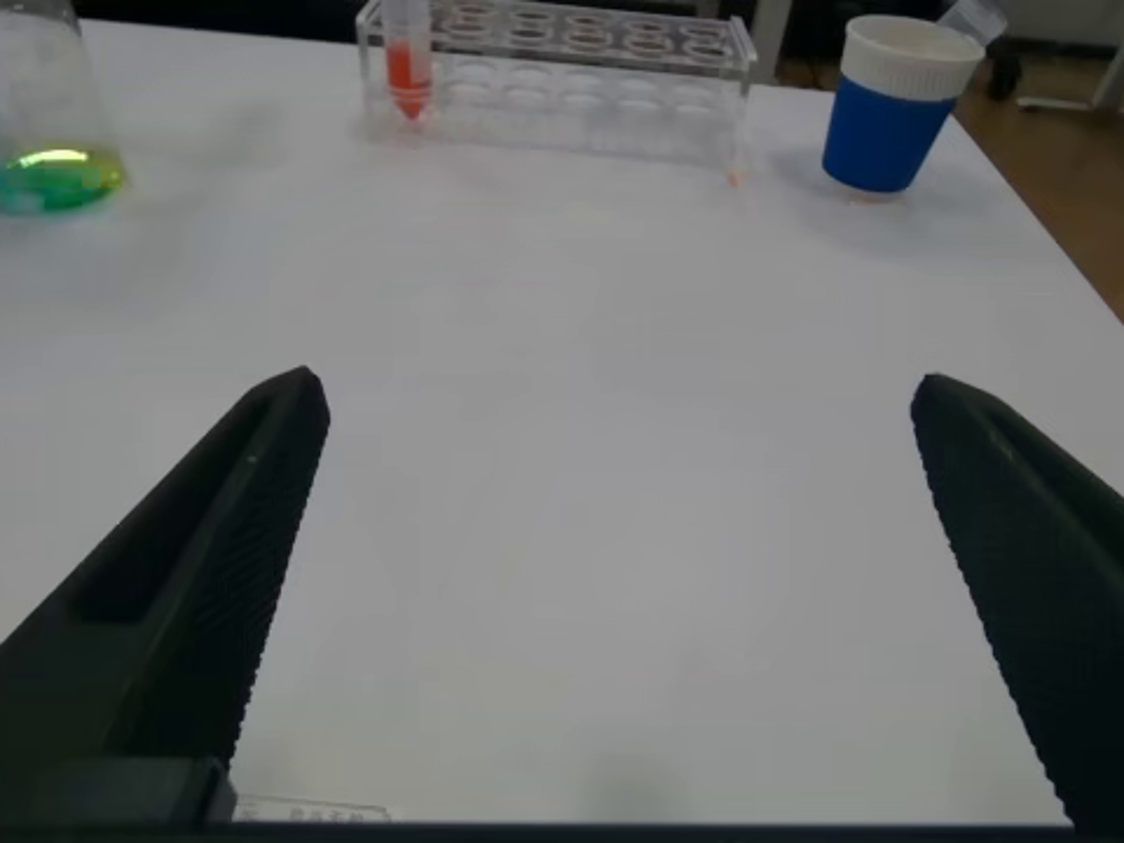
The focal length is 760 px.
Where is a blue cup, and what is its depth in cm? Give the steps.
Pixel: (909, 59)
Edges: (837, 94), (947, 116)
Apparent size = sqrt((947 - 837)**2 + (116 - 94)**2) = 112 px
Real size ~ 6.4 cm
Depth = focal length * real size / apparent size = 760 * 6.4 / 112 = 43.4 cm
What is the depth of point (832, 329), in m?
0.38
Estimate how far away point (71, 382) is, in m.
0.31
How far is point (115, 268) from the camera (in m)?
0.37
